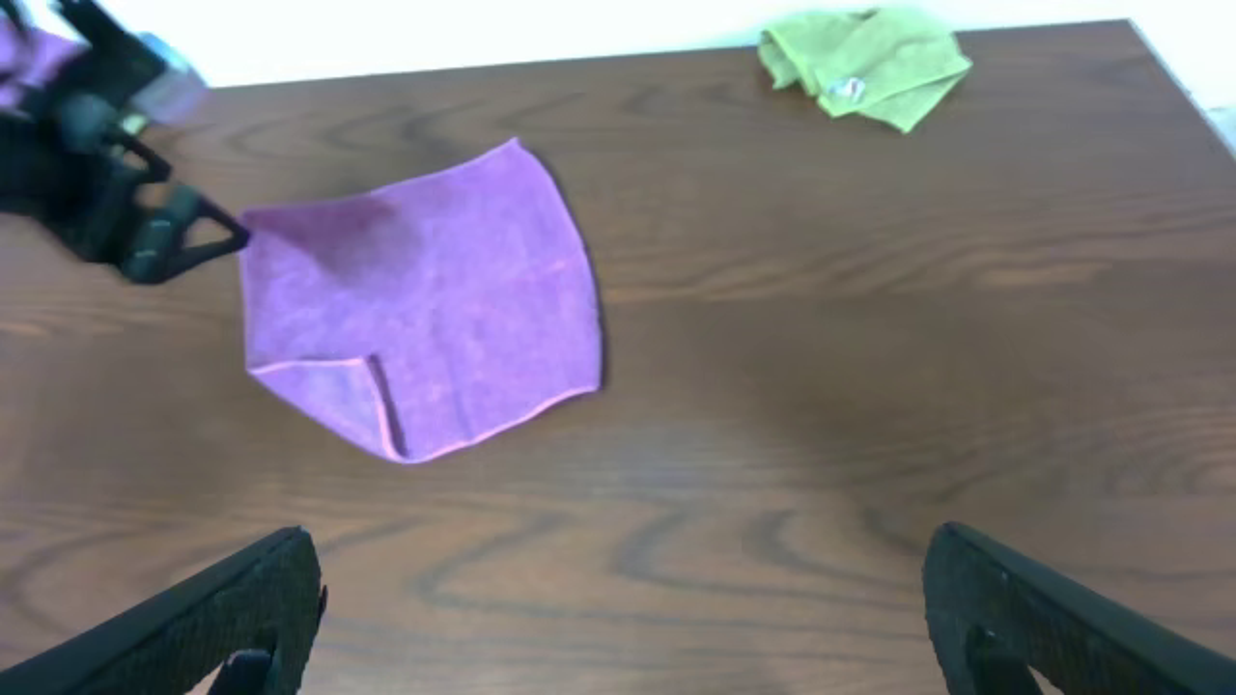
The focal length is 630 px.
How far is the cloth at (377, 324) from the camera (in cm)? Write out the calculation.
True size: about 30.3 cm
Opposite edges: (247, 359), (589, 269)
Size in the image = sqrt((589 - 247)^2 + (359 - 269)^2) = 354 px
Distance = focal length * true size / size in the image = 630 * 30.3 / 354 = 53.9 cm
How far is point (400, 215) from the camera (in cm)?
60.4
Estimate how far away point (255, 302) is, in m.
0.56
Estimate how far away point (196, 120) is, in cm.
71.0
